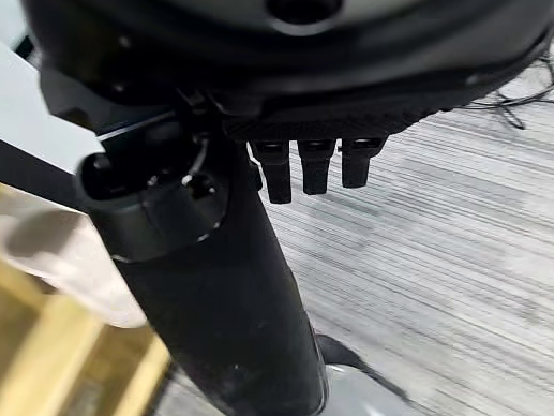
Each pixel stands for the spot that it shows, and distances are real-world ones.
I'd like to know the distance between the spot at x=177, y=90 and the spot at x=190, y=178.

0.5 inches

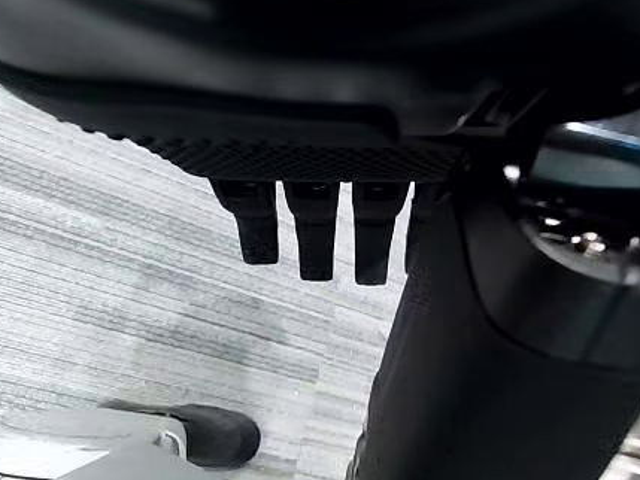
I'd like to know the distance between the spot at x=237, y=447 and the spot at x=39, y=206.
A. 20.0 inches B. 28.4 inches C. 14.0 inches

C.

